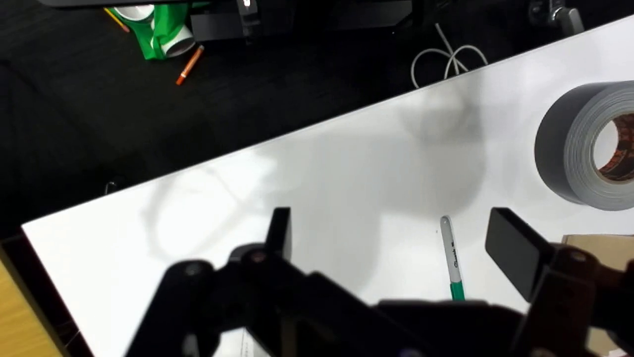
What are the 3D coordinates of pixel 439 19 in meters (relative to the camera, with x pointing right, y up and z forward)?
(0.344, 0.462, 1.050)

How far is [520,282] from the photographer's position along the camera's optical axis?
0.13m

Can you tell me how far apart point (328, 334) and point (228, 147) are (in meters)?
1.04

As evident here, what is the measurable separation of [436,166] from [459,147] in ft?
0.11

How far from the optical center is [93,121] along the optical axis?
1032mm

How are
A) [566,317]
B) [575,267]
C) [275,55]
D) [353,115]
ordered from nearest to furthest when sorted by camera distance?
[566,317] < [575,267] < [353,115] < [275,55]

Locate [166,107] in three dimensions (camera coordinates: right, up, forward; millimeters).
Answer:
(-441, 206, 1042)

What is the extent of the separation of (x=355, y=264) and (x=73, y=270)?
1.062ft

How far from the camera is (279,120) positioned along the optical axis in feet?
3.53

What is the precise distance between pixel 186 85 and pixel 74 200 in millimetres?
476

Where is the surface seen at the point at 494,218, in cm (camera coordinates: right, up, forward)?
(7.3, -1.7, 15.3)

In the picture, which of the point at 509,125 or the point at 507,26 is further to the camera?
the point at 507,26

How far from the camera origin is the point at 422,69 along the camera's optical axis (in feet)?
3.54

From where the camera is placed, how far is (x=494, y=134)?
428 millimetres

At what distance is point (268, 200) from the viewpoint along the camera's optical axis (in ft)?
1.36

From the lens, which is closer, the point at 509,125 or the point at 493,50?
the point at 509,125

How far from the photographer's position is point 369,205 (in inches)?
16.98

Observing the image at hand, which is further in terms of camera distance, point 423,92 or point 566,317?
point 423,92

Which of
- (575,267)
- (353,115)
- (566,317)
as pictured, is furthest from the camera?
(353,115)

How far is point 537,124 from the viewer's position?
0.43 meters

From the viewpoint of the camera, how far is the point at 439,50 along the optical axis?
106.5 centimetres

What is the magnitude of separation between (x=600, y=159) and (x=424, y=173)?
219 millimetres

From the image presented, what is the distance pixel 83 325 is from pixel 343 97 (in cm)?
84.8
